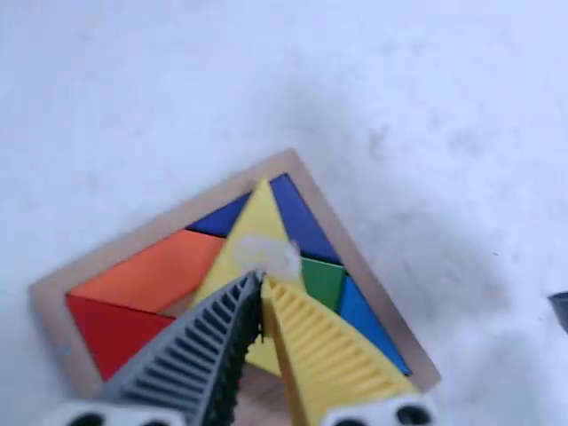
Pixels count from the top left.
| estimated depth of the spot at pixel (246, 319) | 11 centimetres |
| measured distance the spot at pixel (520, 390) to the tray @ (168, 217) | 17 centimetres |
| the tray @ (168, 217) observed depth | 17 centimetres |
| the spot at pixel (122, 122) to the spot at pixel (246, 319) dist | 12 centimetres |
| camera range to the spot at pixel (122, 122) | 19 centimetres |
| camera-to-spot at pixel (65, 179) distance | 18 centimetres |
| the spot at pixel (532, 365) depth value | 18 centimetres |
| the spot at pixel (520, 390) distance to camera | 18 centimetres |
